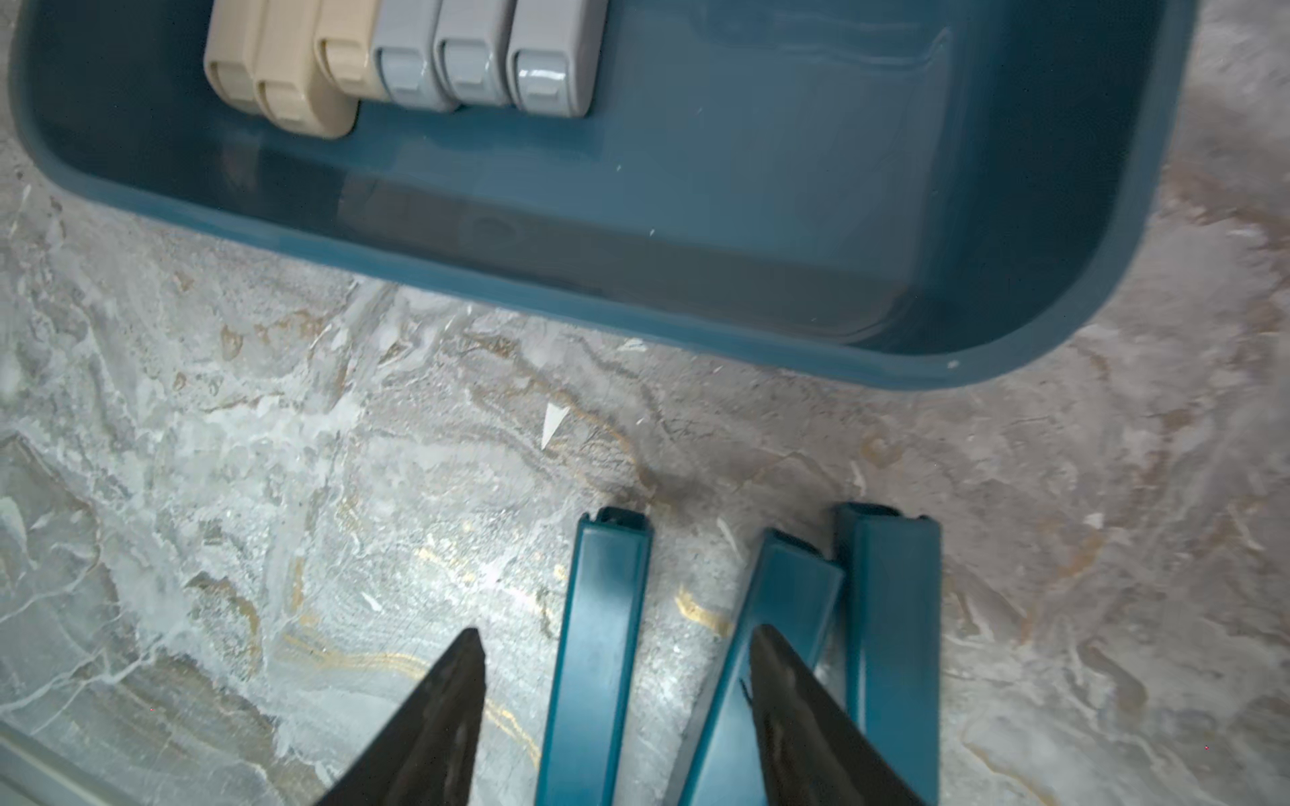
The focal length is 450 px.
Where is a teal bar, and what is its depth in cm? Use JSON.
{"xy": [611, 547], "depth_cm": 15.8}
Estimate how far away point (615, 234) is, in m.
0.192
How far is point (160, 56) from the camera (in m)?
0.185
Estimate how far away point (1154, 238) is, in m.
0.165
